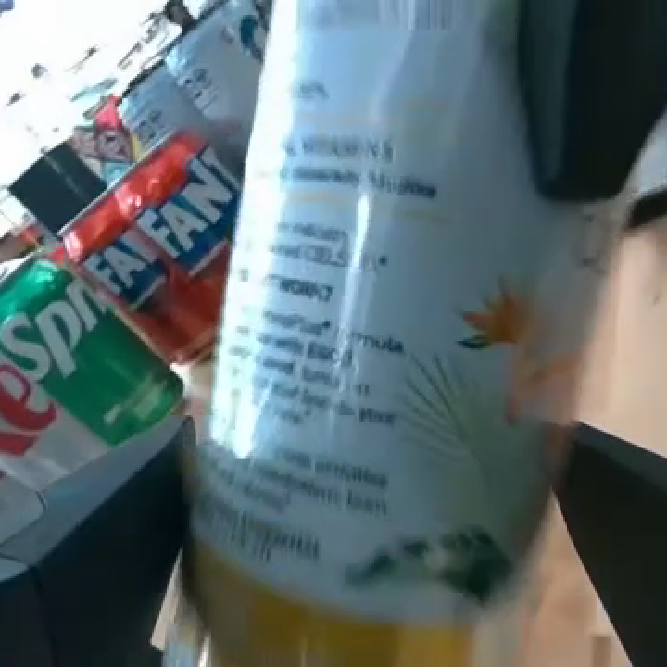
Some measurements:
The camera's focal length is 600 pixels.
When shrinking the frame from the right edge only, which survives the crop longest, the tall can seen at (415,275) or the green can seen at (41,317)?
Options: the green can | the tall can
the green can

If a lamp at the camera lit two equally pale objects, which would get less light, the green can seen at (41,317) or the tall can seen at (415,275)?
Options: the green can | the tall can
the green can

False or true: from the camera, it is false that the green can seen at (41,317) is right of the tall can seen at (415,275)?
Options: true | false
true

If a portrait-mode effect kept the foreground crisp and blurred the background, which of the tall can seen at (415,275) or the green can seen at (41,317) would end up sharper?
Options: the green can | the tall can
the tall can

